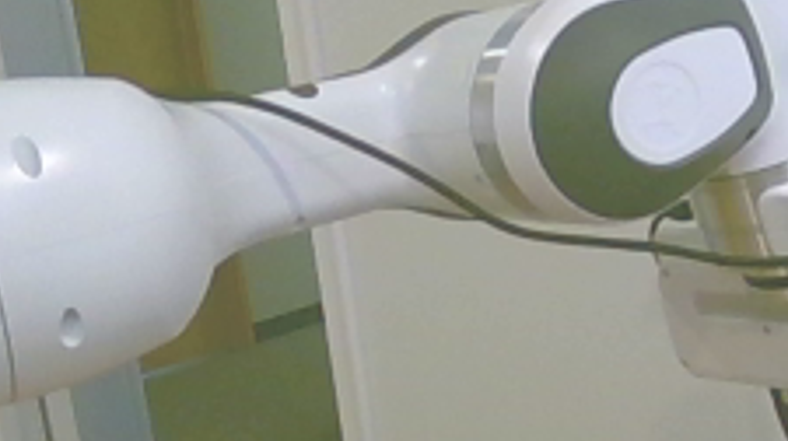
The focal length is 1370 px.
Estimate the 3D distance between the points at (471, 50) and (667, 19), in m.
0.089
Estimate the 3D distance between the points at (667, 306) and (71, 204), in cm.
37.4
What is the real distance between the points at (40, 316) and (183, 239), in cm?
5.7
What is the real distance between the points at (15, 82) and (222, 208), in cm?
12.0
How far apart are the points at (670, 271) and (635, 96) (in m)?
0.190
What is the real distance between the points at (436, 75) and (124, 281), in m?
0.209
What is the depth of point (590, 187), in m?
0.530
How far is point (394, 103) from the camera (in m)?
0.611
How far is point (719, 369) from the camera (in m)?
0.708
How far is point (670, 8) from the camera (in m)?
0.522
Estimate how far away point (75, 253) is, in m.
0.429
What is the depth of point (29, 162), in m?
0.423
